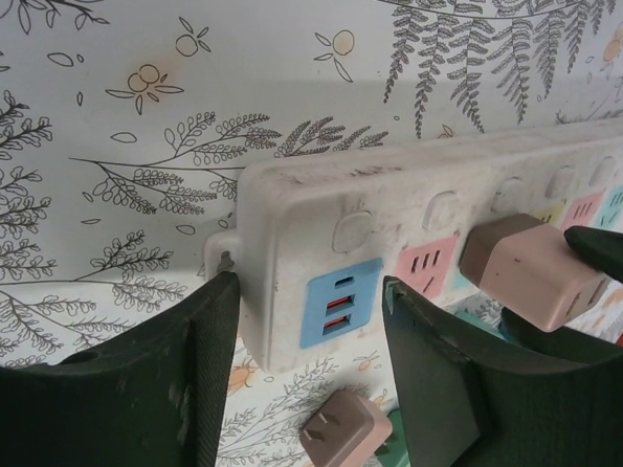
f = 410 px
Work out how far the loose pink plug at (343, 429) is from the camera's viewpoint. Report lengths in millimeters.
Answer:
232 mm
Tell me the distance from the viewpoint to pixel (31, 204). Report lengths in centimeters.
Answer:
10.9 cm
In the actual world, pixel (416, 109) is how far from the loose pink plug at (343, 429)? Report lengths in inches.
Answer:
6.9 in
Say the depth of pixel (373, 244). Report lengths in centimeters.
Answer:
14.6 cm
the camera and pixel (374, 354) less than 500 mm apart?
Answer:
yes
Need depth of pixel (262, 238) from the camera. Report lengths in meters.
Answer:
0.124 m
